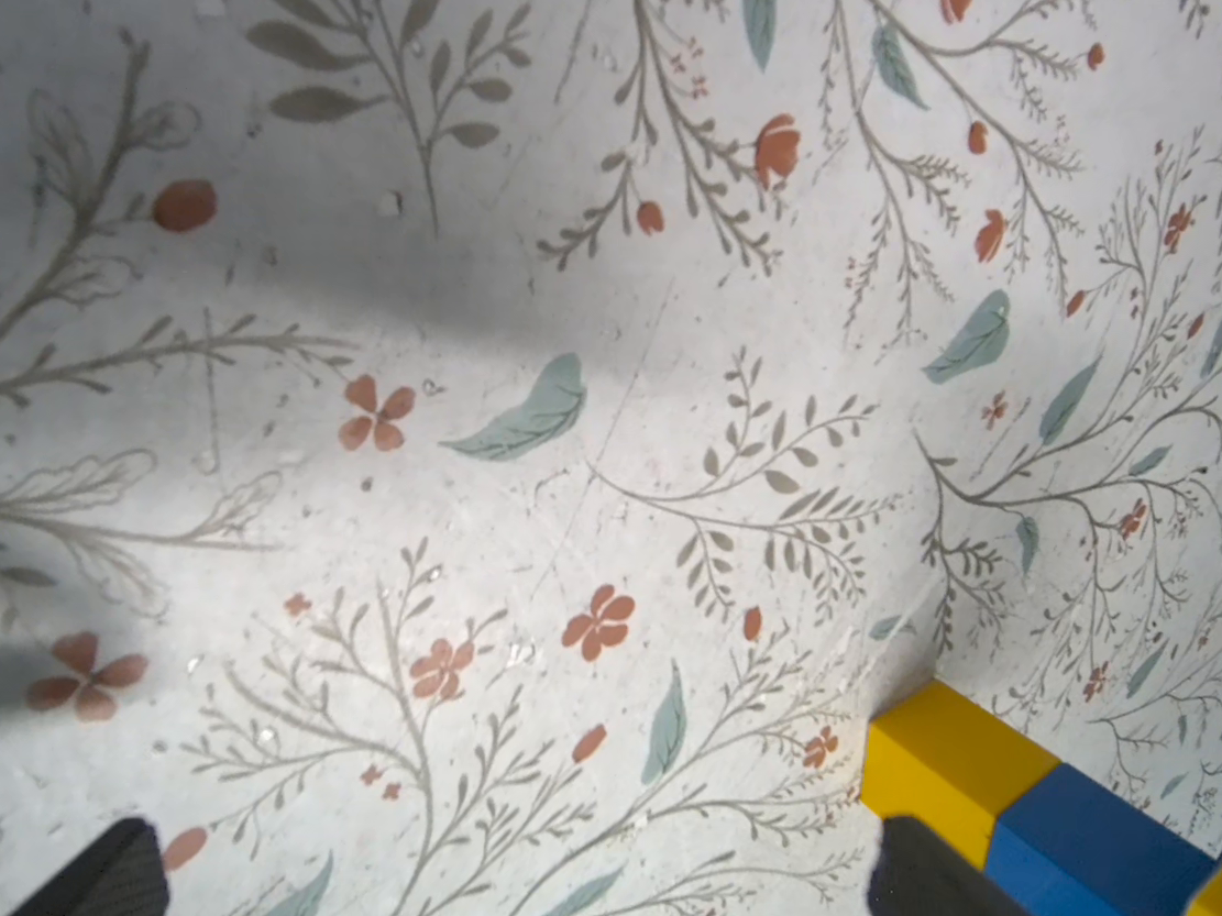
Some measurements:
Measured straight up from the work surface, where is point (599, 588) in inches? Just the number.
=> 0.0
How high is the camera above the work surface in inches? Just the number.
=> 4.2
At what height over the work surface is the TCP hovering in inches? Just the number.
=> 1.7
